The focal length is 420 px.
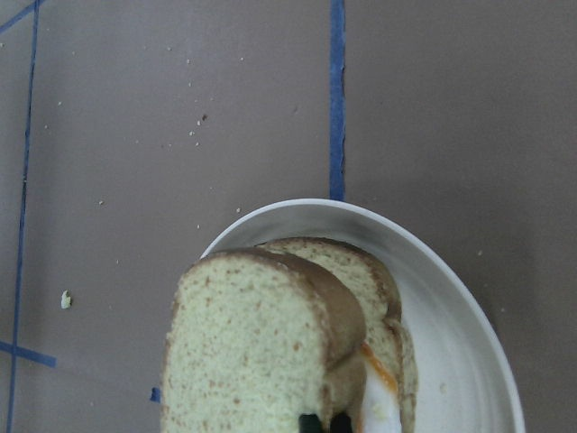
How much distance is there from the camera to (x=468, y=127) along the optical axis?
19.9cm

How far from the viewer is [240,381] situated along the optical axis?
14.6cm

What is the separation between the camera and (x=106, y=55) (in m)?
0.382

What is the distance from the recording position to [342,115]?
0.783ft

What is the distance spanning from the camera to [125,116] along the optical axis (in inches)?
14.07

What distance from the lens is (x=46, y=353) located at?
0.401 meters

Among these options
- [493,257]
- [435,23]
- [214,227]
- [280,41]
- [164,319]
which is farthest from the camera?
[164,319]

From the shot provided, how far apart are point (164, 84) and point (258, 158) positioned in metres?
0.120

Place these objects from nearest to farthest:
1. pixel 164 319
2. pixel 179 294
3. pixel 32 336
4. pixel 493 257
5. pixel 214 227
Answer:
pixel 179 294 → pixel 493 257 → pixel 214 227 → pixel 164 319 → pixel 32 336

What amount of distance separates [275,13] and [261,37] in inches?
0.66

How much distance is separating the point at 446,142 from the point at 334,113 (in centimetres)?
6.8

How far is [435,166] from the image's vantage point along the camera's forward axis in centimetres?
20.6

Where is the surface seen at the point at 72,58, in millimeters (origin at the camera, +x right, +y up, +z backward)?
(-218, 158, -417)

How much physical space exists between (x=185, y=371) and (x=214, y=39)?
0.235 metres

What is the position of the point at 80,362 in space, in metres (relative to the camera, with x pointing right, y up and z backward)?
(-0.184, -0.130, -0.367)

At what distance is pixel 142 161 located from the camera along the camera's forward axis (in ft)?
1.111

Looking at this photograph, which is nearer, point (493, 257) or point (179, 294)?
point (179, 294)

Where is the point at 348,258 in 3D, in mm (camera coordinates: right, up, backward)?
(26, -19, -187)

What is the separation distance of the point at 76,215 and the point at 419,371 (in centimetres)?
33.3

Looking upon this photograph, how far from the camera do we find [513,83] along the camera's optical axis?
7.46 inches

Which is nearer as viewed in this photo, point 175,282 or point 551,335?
point 551,335

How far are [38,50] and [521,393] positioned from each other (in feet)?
1.779

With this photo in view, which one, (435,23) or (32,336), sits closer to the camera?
(435,23)
